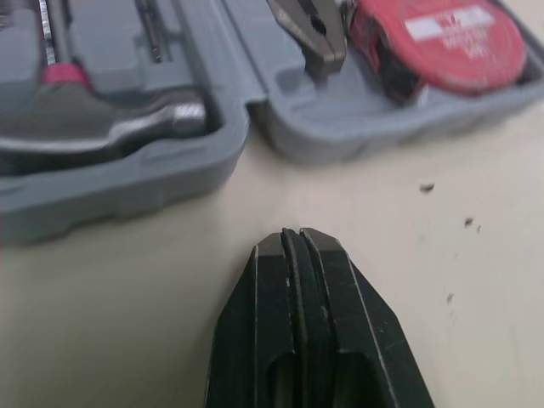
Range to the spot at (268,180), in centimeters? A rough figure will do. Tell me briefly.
Measured from the camera, the spot at (268,180) is 11 centimeters away.
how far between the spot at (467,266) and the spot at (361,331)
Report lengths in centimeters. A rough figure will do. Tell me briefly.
From the spot at (467,266) to the spot at (361,331) it is 7 centimeters.
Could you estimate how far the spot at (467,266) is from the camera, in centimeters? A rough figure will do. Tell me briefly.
Measured from the camera, the spot at (467,266) is 11 centimeters away.
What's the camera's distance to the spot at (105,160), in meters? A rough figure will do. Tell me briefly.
The distance between the lens and the spot at (105,160) is 0.08 meters.
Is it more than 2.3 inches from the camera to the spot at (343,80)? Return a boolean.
true
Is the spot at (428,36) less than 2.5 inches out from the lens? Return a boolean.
false
